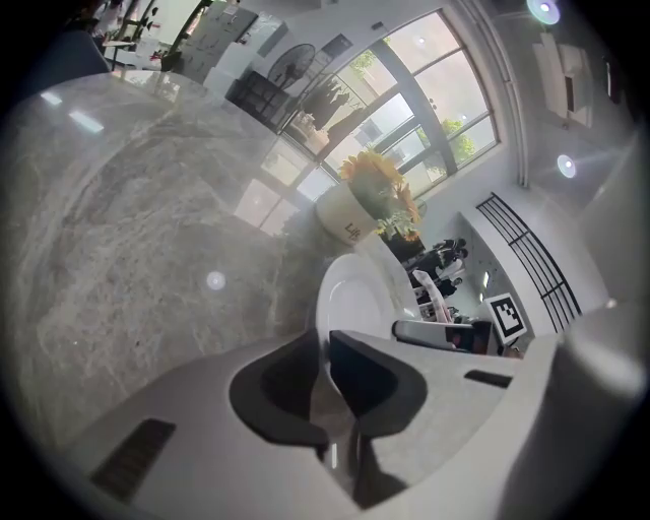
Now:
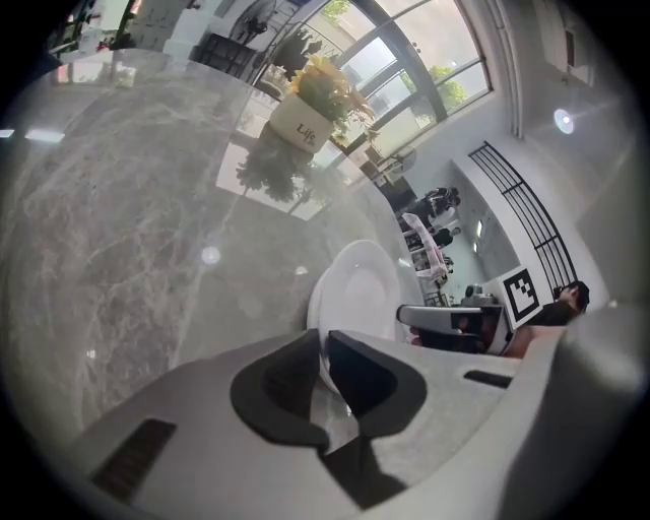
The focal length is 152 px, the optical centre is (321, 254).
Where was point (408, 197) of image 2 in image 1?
[417, 249]
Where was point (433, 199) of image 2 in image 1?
[441, 252]
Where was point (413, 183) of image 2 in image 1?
[423, 235]
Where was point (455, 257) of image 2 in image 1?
[460, 306]
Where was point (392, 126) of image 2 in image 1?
[405, 179]
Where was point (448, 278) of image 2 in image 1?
hidden
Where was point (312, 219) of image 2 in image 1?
hidden
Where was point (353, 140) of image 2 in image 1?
hidden
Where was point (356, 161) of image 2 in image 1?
hidden
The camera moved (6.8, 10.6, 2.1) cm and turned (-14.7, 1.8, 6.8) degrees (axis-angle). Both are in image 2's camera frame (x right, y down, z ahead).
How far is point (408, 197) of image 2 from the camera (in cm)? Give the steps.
Match in image 1: (417, 249)
Lens distortion: too large to triangulate
Estimated depth ≈ 355.1 cm
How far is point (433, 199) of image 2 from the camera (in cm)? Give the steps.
Match in image 1: (441, 252)
Lens distortion: too large to triangulate
Estimated depth ≈ 270.3 cm
